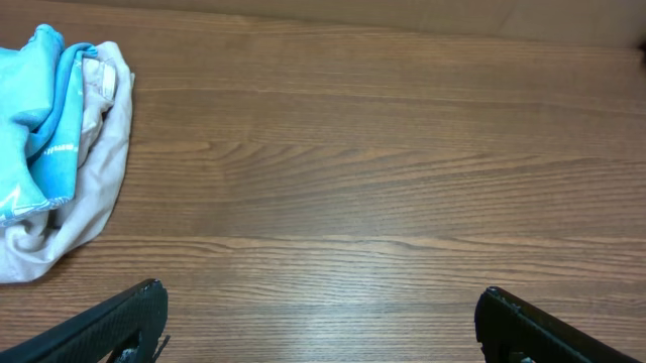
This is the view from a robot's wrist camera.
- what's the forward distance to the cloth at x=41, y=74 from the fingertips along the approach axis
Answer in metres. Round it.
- That'd be 0.26 metres.
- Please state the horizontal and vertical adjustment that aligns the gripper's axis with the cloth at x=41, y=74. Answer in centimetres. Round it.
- It's 28 centimetres to the left and 3 centimetres up in the gripper's frame.
